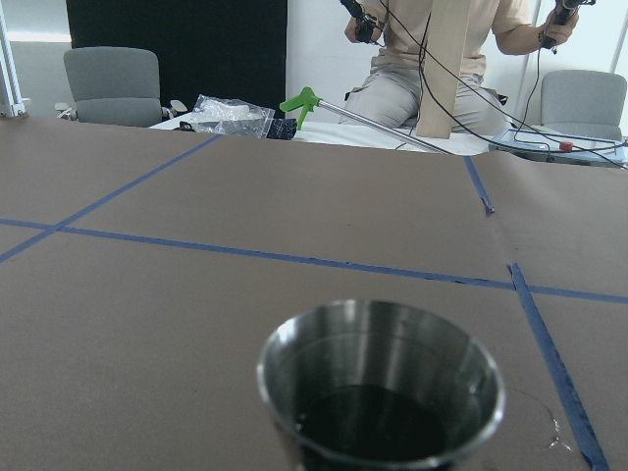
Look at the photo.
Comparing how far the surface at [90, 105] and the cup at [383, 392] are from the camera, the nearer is the cup at [383, 392].
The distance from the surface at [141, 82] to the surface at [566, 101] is 212.5 centimetres.
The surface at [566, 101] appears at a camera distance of 223.2 centimetres.
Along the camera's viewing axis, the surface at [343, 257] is 38.6 centimetres out.
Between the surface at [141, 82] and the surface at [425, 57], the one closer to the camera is the surface at [425, 57].
